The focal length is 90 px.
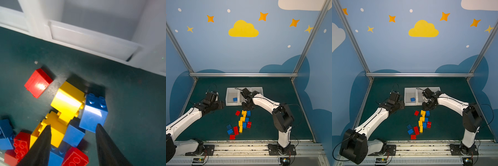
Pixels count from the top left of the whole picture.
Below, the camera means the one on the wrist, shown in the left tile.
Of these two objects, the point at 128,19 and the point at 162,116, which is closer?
the point at 128,19

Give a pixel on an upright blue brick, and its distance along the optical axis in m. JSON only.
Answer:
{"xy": [94, 113], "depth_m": 0.136}

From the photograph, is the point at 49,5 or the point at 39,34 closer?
the point at 49,5

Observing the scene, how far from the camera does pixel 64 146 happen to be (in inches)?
7.13

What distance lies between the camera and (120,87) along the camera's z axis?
15.4cm

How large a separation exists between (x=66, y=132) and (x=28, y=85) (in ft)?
0.340

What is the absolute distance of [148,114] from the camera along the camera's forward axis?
0.163 m

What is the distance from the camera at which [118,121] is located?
0.172 m

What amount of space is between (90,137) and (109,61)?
139mm

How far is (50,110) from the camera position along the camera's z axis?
18.0 centimetres

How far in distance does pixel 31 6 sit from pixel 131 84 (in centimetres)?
15.5

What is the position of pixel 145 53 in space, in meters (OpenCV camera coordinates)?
(0.057, -0.026, 0.093)

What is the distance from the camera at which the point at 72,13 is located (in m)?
0.123

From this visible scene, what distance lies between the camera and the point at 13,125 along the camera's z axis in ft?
0.661

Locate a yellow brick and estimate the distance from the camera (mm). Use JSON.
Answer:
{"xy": [68, 100], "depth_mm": 134}

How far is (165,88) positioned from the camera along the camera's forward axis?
5.86 inches

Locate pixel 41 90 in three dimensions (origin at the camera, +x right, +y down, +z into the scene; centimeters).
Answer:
(-7.1, 1.1, 15.1)

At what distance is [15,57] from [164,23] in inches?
7.91

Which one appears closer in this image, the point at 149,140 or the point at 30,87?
the point at 30,87
